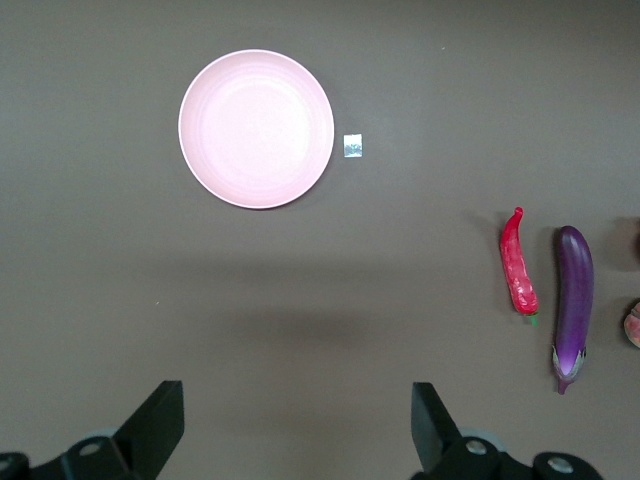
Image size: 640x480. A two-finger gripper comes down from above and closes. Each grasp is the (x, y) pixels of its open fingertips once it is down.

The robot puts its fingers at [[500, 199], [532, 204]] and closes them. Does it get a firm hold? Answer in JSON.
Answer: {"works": false, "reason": "off_balance"}

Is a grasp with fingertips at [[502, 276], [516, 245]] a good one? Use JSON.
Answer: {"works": false, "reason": "finger_hits_object"}

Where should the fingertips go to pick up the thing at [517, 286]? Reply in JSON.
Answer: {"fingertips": [[495, 267], [525, 257]]}

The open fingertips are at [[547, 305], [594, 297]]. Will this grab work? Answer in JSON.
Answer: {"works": true}

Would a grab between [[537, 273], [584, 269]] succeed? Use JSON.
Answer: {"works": false, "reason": "off_balance"}

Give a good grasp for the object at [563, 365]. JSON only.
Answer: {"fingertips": [[544, 305], [597, 297]]}

